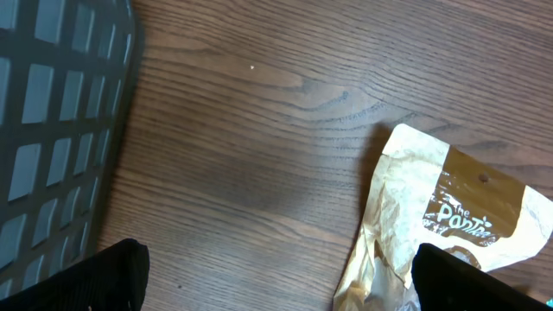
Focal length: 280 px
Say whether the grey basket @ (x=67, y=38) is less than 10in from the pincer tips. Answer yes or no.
yes
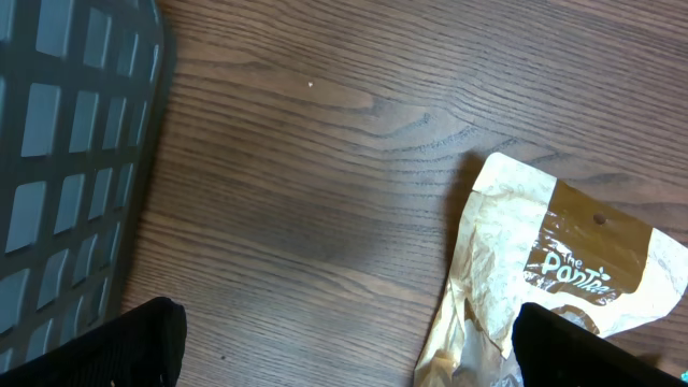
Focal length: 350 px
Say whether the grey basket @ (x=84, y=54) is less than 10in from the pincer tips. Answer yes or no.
yes
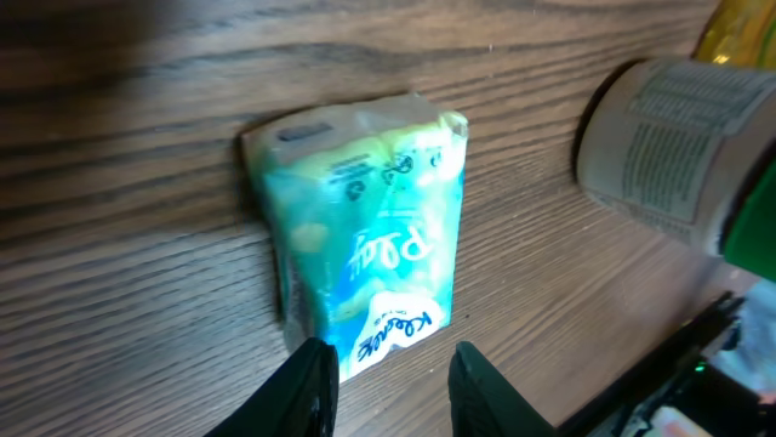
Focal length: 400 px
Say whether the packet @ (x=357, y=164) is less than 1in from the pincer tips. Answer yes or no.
no
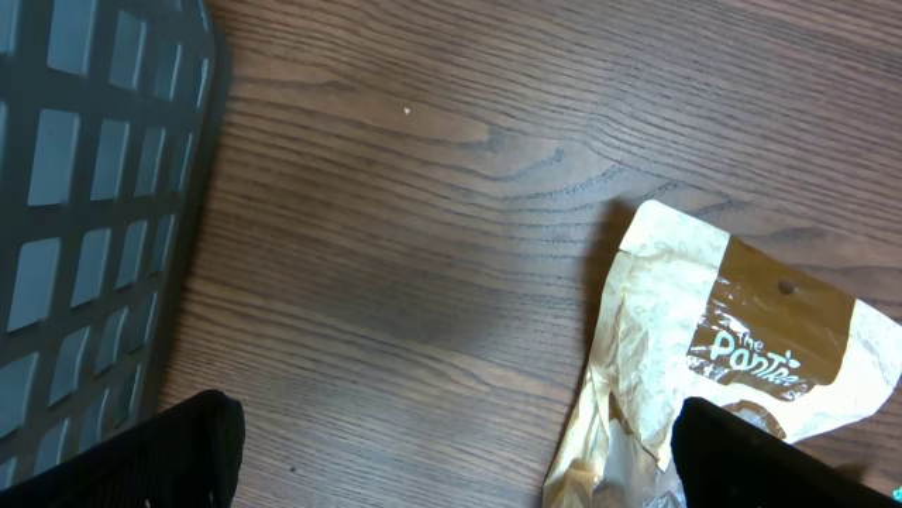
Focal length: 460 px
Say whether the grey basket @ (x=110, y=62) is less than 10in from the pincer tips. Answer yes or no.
yes
